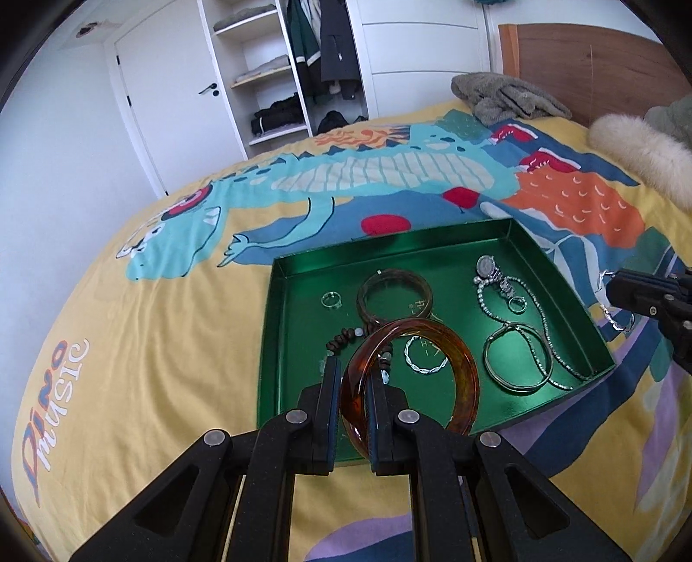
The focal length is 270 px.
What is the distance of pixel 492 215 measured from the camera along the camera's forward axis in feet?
1.059

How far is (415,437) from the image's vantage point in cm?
6.7

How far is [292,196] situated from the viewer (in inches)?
18.76

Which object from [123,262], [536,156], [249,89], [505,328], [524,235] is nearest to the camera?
[505,328]

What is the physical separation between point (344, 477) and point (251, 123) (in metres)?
1.720

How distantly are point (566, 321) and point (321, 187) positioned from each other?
17.73 inches

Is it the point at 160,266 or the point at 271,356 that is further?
the point at 160,266

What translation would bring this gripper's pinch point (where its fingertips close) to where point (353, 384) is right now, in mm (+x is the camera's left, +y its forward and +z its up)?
(-1, -23, -3)

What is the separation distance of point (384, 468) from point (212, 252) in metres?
0.430

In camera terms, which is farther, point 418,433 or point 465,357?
point 465,357

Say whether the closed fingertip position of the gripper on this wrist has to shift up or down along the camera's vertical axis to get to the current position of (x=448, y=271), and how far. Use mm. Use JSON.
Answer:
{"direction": "up", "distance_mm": 61}

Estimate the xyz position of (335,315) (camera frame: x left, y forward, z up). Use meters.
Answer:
(0.017, 0.266, -0.021)

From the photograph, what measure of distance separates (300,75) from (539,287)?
4.785ft

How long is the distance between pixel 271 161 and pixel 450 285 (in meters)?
0.683

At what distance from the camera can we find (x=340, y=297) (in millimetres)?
277

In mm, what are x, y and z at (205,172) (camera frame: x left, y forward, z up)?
(1195, 1771, 996)

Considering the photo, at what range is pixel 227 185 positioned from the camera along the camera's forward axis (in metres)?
0.630

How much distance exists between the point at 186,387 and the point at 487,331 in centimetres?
30.9

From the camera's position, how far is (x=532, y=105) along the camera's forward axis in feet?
1.419

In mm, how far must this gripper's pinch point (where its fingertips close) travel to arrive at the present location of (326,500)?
120

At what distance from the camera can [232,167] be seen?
2.794 ft

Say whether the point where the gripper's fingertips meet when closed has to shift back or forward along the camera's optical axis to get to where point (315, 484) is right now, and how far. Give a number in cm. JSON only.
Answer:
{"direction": "forward", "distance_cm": 3.2}

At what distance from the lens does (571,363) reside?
17.9cm

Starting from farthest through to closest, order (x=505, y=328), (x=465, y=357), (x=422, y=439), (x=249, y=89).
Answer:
(x=249, y=89) > (x=505, y=328) > (x=465, y=357) > (x=422, y=439)

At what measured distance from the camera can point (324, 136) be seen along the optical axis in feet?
2.766

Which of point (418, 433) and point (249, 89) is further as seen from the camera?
point (249, 89)

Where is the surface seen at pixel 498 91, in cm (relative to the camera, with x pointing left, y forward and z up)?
(-39.8, 48.4, 55.3)
